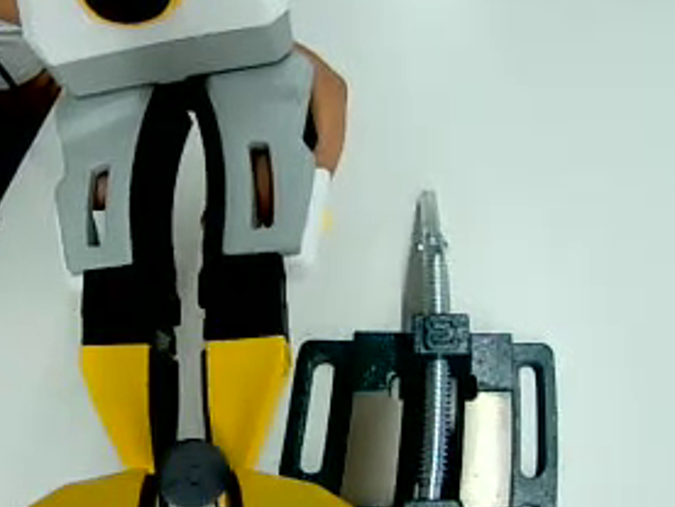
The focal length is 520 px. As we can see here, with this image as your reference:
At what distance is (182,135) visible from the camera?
0.568ft

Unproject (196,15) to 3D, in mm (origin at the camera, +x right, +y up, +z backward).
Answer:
(-35, 63, -124)

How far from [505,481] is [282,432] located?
0.11 meters

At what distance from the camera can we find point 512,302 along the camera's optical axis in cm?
28.1

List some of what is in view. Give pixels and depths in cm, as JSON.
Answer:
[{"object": "small dark rubber stopper", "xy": [187, 471], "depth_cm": 11.7}]

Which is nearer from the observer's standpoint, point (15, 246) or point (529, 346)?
point (529, 346)

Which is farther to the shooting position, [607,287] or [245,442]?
[607,287]

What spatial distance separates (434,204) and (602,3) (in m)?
0.34

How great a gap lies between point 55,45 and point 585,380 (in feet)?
0.93

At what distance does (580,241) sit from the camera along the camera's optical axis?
11.74 inches

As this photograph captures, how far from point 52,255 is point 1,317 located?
57mm

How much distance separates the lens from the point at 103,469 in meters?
0.24

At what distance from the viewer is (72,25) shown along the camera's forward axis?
11.7 cm

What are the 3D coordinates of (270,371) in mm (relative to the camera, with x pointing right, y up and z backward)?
(-17, -30, -131)

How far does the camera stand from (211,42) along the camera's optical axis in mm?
136

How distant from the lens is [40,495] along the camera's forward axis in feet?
0.75

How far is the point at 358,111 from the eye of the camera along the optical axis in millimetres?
368

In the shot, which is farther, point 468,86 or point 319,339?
point 468,86
